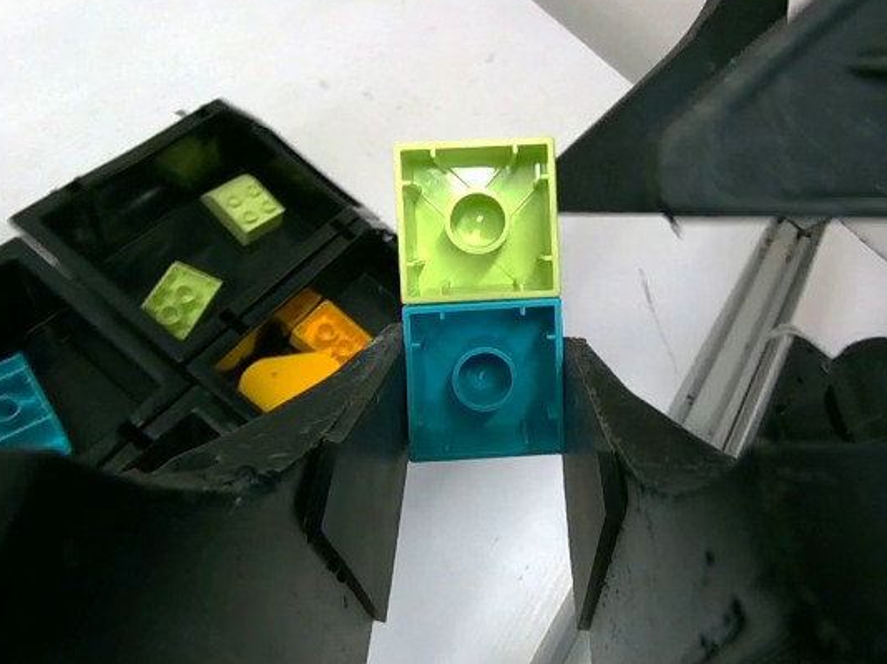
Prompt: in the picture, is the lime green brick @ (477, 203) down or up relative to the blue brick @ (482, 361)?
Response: up

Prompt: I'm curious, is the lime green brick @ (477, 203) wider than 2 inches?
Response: no

